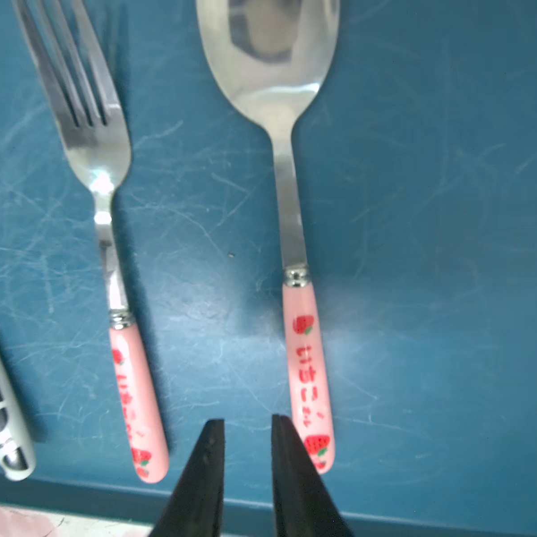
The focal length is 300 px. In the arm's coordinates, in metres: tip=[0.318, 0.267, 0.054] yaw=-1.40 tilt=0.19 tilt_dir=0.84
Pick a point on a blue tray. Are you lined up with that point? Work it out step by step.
Blue tray: pixel (488, 127)
Where the gripper would land: (256, 364)
Gap right in the picture ≈ 0.070 m
Gap up in the picture ≈ 0.087 m
Picture right, in the arm's axes = (cos(yaw), sin(yaw)) = (cos(-1.40), sin(-1.40)) = (0.170, -0.985)
Picture up, in the arm's axes = (-sin(yaw), cos(yaw)) = (0.985, 0.170)
Move = gap right × picture right + gap up × picture up = 0.070 × (0.170, -0.985) + 0.087 × (0.985, 0.170) = (0.098, -0.054) m
New position = tip + move = (0.318, 0.267) + (0.098, -0.054) = (0.416, 0.213) m
Length of the move = √(0.098² + (-0.054)²) = 0.112 m
Lined up (within 0.02 m)? 0.112 ≥ 0.02, so no
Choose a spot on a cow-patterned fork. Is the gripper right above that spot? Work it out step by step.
Cow-patterned fork: pixel (92, 125)
Where the gripper would land: (256, 364)
Gap right in the picture ≈ -0.057 m
Gap up in the picture ≈ 0.088 m
Picture right, in the arm's axes = (cos(yaw), sin(yaw)) = (cos(-1.40), sin(-1.40)) = (0.170, -0.985)
Picture up, in the arm's axes = (-sin(yaw), cos(yaw)) = (0.985, 0.170)
Move = gap right × picture right + gap up × picture up = -0.057 × (0.170, -0.985) + 0.088 × (0.985, 0.170) = (0.077, 0.071) m
New position = tip + move = (0.318, 0.267) + (0.077, 0.071) = (0.395, 0.338) m
Length of the move = √(0.077² + 0.071²) = 0.105 m
Lined up (within 0.02 m)? 0.105 ≥ 0.02, so no
